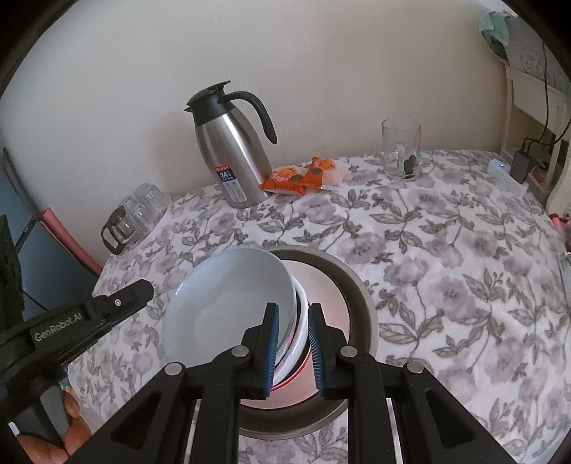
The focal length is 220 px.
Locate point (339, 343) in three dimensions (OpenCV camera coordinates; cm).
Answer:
(2.0, 3.7, 8.2)

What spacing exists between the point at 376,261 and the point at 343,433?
0.24 meters

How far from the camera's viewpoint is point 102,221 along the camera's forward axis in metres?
0.81

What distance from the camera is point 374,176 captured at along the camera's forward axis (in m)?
0.43

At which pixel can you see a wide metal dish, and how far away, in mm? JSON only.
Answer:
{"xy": [357, 285], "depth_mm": 229}

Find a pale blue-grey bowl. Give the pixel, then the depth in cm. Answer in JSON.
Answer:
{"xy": [228, 303], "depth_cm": 18.0}

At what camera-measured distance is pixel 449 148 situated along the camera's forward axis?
0.44 metres

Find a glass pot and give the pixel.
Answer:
(121, 228)

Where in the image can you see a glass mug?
(402, 150)

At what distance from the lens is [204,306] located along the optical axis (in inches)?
7.03

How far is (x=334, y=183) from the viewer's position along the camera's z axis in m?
0.41

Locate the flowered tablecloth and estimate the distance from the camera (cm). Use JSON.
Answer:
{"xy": [446, 250], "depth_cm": 27.4}

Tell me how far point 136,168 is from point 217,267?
69.6 centimetres

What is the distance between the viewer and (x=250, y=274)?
0.588 ft

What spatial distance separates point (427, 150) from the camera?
0.44 metres

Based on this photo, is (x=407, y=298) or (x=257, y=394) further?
(x=407, y=298)

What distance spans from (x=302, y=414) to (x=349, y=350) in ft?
0.48

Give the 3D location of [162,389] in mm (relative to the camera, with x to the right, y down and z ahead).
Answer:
(-40, 43, 50)

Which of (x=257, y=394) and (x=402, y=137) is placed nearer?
(x=257, y=394)

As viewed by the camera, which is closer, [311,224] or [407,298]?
[407,298]

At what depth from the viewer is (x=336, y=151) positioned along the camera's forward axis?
52.9 centimetres

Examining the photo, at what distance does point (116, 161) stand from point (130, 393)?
74.6cm

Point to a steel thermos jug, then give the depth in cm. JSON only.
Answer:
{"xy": [232, 157], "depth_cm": 39.4}
